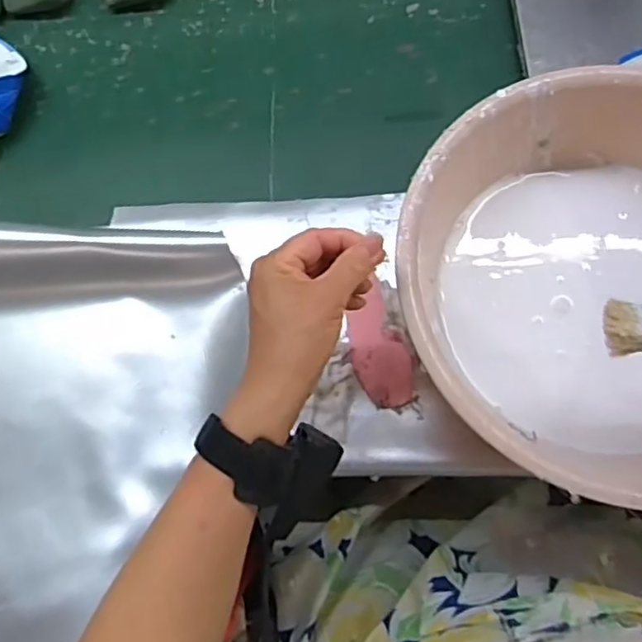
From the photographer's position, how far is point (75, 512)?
1.859ft

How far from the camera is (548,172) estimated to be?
57.0cm

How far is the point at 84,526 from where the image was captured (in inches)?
22.22

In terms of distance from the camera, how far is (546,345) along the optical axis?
0.541 metres

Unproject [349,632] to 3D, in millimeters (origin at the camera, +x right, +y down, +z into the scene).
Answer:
(21, 233, 535)

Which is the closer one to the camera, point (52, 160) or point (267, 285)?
point (267, 285)

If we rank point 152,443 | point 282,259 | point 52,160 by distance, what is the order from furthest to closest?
1. point 52,160
2. point 152,443
3. point 282,259

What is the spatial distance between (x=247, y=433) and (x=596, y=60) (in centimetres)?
52.4

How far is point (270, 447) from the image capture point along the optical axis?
15.66 inches

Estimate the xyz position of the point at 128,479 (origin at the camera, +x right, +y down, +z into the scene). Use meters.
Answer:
(-0.165, 0.131, 0.571)

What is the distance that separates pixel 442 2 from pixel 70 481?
2.059 feet

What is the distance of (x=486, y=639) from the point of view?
0.403 metres

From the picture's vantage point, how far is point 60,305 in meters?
0.612

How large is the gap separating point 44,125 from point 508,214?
533 millimetres

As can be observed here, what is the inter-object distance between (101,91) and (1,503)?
447 millimetres

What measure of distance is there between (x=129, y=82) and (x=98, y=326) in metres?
0.304

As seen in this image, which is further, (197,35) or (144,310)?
(197,35)

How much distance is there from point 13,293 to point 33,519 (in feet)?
0.686

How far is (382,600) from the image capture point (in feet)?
1.827

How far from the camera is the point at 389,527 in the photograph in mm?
613

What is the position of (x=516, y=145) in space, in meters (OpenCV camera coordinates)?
(0.169, -0.153, 0.538)

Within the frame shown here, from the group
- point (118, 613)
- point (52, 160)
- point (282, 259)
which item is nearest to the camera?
point (118, 613)

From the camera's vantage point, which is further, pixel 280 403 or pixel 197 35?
pixel 197 35
